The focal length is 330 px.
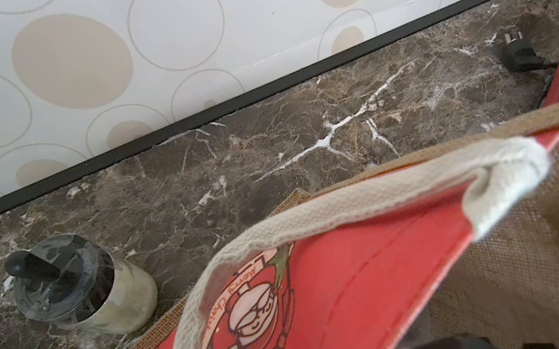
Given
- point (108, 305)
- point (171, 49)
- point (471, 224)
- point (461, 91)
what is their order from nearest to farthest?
point (471, 224)
point (108, 305)
point (171, 49)
point (461, 91)

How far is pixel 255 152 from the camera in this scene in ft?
1.406

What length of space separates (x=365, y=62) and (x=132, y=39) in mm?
296

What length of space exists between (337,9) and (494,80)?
237 millimetres

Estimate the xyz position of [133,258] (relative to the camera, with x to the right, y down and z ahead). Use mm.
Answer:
(-160, 88, 379)

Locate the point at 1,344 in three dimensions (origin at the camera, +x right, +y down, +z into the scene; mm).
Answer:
(-278, 162, 349)

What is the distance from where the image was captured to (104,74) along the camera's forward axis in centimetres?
40.0

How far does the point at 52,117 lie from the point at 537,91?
61.2cm

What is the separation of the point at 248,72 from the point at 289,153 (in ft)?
0.440

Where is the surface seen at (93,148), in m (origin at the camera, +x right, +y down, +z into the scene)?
(-0.238, -0.028, 0.462)

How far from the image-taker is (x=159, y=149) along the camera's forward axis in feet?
1.446

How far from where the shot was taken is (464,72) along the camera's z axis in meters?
0.462

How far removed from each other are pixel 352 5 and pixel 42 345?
0.529 meters

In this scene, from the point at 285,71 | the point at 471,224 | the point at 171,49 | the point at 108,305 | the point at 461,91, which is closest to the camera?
the point at 471,224

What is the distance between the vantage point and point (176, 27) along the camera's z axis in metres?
0.397

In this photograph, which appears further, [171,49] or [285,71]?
[285,71]

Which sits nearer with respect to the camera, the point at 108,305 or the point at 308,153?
the point at 108,305

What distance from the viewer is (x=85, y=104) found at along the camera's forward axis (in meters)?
0.416

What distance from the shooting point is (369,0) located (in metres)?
0.486

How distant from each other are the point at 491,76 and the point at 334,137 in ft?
0.796

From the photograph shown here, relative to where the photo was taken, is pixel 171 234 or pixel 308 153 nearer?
pixel 171 234

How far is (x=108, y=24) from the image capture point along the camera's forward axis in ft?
1.200

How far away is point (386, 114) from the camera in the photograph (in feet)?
1.442
